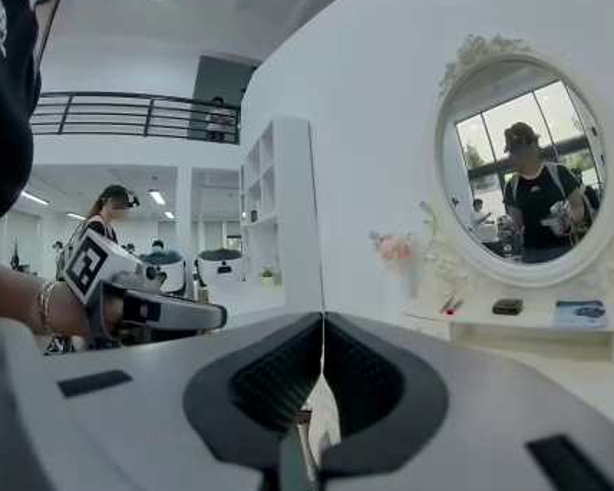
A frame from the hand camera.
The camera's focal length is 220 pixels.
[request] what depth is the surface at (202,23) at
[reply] Somewhere near 280.9 cm.
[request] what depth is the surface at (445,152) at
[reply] Somewhere near 56.4 cm.
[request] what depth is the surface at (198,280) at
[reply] Somewhere near 260.4 cm.
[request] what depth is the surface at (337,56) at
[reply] Somewhere near 98.1 cm.
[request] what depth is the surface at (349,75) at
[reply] Somewhere near 91.9 cm.
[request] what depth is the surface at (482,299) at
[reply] Somewhere near 49.9 cm.
